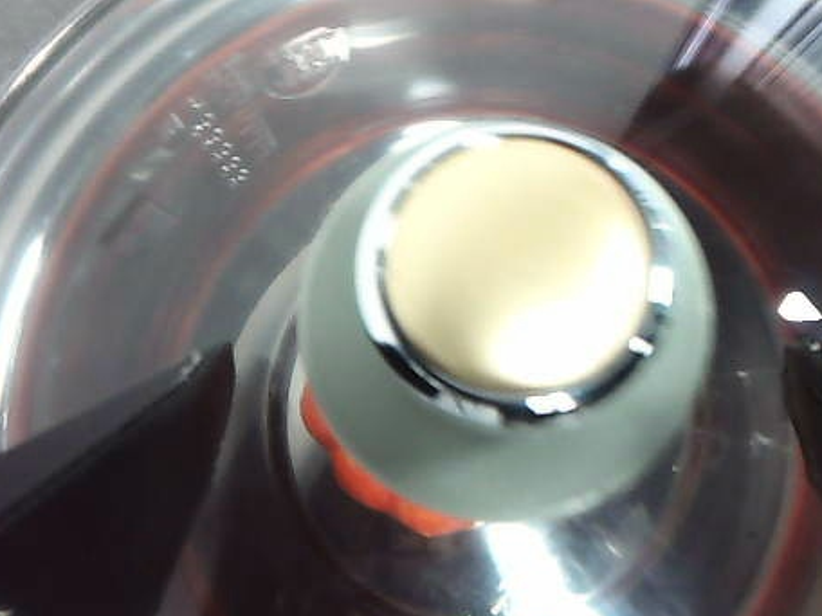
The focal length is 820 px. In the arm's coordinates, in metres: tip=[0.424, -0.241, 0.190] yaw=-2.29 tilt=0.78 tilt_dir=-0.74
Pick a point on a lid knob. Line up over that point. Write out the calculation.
Lid knob: pixel (518, 307)
Spot straight below the gripper: (512, 366)
Error right in the picture ≈ 0.001 m
Error up in the picture ≈ 0.005 m
Picture right, in the arm's axes = (cos(yaw), sin(yaw)) = (cos(-2.29), sin(-2.29)) = (-0.659, -0.752)
Picture up, in the arm's axes = (-sin(yaw), cos(yaw)) = (0.752, -0.659)
Move = error right * picture right + error up * picture up = 0.001 * (-0.659, -0.752) + 0.005 * (0.752, -0.659) = (0.003, -0.004) m
Goal = tip + move = (0.424, -0.241) + (0.003, -0.004) = (0.427, -0.245) m
Distance to move = sqrt(0.003^2 + (-0.004)^2) = 0.005 m
Lined up to begin with (within 0.02 m)? 0.005 < 0.02, so yes
